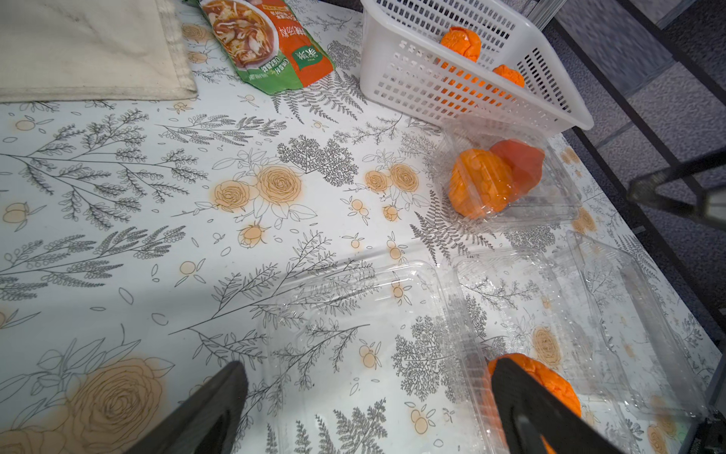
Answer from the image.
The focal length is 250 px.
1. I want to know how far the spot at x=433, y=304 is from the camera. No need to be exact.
about 25 cm
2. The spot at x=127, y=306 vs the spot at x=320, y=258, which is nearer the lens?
the spot at x=127, y=306
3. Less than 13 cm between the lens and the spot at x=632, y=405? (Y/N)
N
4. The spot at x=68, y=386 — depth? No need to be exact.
about 14 cm
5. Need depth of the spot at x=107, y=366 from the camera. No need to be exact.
about 15 cm
